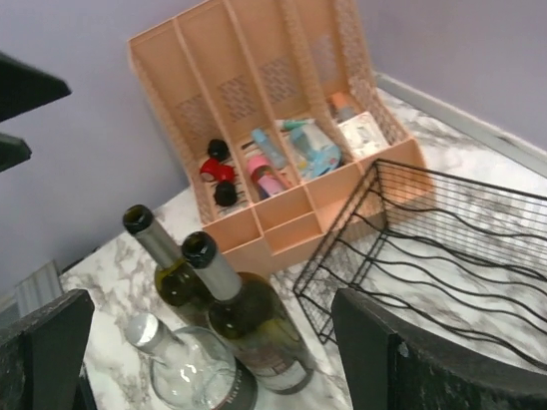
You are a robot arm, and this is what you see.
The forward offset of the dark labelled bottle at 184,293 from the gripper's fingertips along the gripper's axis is 169 mm.
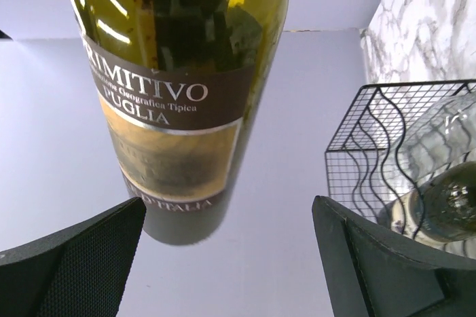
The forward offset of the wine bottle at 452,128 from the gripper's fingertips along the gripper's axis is 213 mm.
